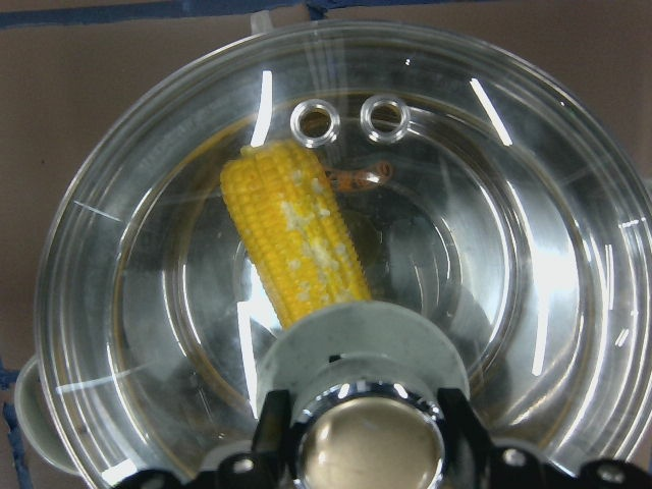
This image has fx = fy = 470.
Q1. How far are the gripper fingertips from the corn at x=296, y=234 (centimetres)?
A1. 9.1

